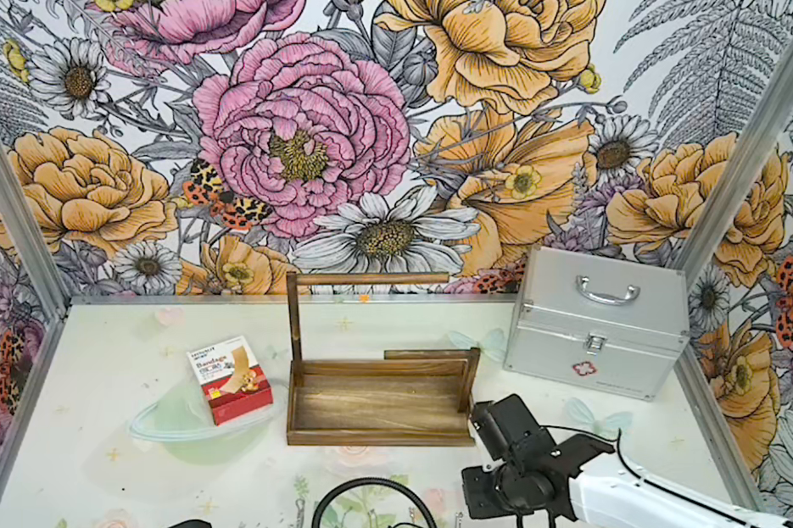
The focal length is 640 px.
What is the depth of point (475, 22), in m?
0.89
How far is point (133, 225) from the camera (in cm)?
115.1
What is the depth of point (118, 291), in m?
1.27
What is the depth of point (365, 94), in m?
0.97
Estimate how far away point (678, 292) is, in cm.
102.9
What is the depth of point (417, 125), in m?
1.00
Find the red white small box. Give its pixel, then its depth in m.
(234, 386), 1.057 m
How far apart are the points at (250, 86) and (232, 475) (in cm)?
59.3
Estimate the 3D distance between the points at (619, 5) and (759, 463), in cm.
72.8
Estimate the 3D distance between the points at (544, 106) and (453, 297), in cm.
41.8
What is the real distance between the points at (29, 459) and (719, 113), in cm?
120.9
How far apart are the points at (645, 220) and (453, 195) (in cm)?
35.6
